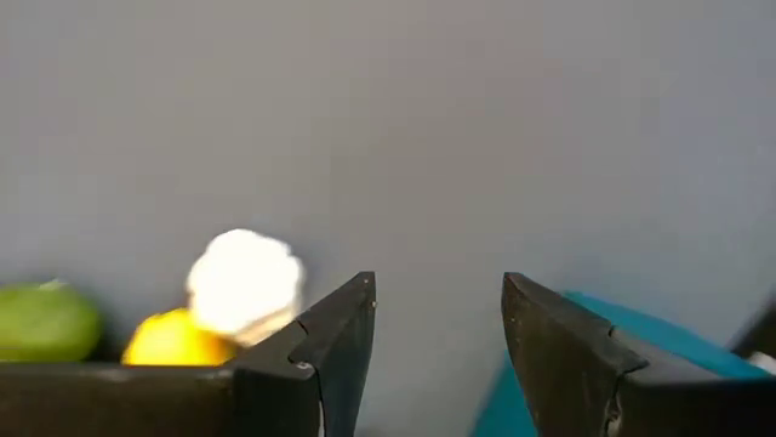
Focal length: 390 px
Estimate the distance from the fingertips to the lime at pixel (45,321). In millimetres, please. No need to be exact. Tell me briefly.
206mm away.
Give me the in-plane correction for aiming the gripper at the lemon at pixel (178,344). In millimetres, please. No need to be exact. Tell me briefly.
123mm left and 75mm down should do it.
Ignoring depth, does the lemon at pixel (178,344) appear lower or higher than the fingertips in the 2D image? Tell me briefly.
In the 2D image, the lemon at pixel (178,344) appears lower than the fingertips.
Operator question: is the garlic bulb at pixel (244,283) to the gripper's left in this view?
yes
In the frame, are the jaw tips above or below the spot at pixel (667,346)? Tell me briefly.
In the frame, the jaw tips are above the spot at pixel (667,346).
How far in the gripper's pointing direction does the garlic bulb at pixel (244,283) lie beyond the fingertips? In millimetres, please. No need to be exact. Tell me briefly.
It's 82mm.
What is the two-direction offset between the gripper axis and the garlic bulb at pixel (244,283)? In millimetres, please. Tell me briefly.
Move 86mm left and 43mm down.
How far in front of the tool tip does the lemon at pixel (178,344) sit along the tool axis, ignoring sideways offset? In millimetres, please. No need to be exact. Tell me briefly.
The lemon at pixel (178,344) is 75mm ahead.
